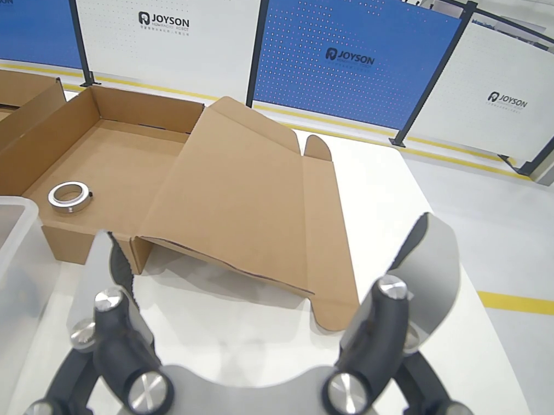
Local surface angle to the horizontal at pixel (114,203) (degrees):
1
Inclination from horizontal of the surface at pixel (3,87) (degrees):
69
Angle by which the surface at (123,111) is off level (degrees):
88
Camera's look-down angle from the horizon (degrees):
42
